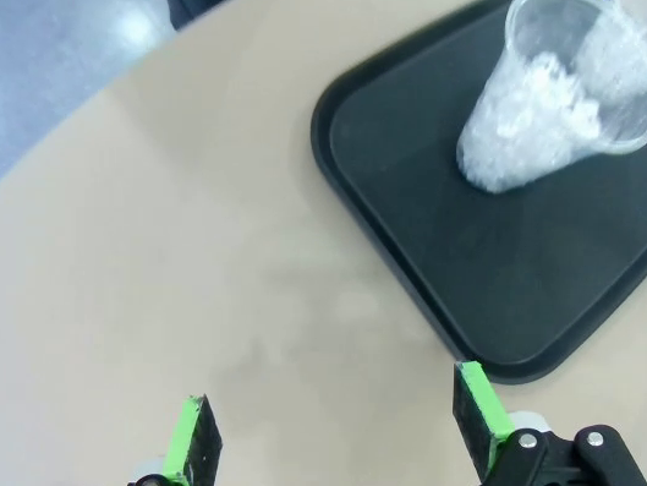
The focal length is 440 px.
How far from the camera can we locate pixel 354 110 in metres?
0.33

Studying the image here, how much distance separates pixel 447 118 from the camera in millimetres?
325

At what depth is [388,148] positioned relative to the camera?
32.3 cm

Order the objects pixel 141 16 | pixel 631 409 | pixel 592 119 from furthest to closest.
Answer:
pixel 141 16 → pixel 631 409 → pixel 592 119

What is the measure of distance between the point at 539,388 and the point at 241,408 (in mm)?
224

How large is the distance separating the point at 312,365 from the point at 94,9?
65.04 inches

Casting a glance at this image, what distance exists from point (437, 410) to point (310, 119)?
23.5 centimetres

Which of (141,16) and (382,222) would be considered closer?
(382,222)

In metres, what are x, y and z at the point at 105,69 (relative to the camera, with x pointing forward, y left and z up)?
(1.308, 0.741, 0.598)

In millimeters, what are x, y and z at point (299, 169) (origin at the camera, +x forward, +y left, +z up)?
(323, 18, 54)

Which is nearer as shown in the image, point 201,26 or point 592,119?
point 592,119

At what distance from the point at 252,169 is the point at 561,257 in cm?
24.6

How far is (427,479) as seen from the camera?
28.8 cm

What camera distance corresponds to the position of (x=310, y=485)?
11.44 inches

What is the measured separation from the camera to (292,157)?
0.33m

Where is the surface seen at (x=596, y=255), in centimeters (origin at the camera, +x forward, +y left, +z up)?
(30.7, -21.7, -0.8)

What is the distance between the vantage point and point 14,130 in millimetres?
1299

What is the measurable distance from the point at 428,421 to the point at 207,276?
0.19 m

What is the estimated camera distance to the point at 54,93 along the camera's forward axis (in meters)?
1.31

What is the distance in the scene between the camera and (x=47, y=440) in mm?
300

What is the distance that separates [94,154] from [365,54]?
238mm

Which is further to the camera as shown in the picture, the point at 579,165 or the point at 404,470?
the point at 579,165

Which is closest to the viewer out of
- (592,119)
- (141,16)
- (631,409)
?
(592,119)
